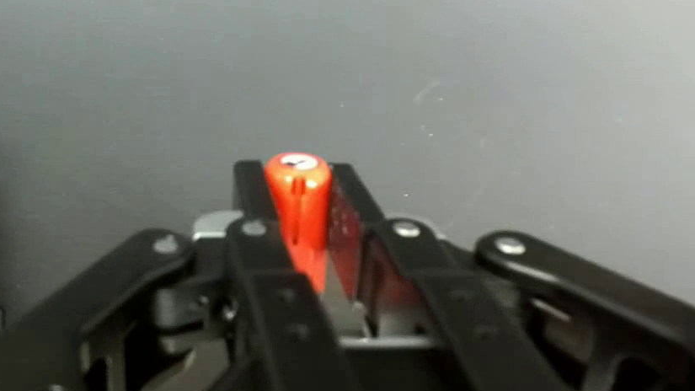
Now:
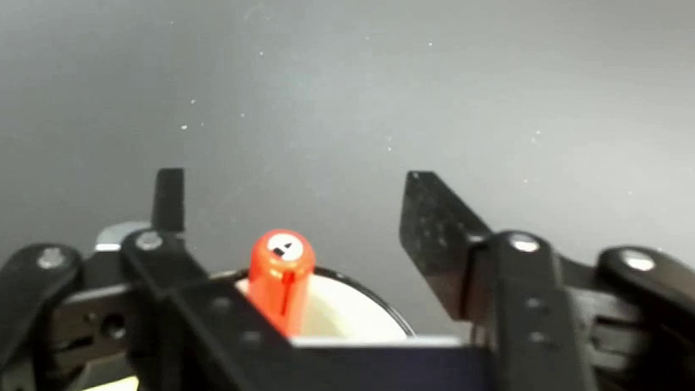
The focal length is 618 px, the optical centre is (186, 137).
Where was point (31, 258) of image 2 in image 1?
on the gripper
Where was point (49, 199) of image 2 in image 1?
hidden
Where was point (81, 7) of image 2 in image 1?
[253, 94]
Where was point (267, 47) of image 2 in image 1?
[437, 128]
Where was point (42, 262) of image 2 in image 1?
on the gripper
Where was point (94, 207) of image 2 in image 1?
hidden
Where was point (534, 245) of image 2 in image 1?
on the gripper
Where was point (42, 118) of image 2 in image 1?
[221, 199]
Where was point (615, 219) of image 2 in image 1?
out of view
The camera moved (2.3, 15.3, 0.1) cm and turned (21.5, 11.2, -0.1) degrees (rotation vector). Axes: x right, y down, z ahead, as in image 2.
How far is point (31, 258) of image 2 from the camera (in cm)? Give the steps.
Match in image 1: it moves with the camera, so can't triangulate
Depth ≈ 11.5 cm
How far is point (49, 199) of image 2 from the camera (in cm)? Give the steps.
Match in image 1: hidden, so can't triangulate
Depth ≈ 27.1 cm
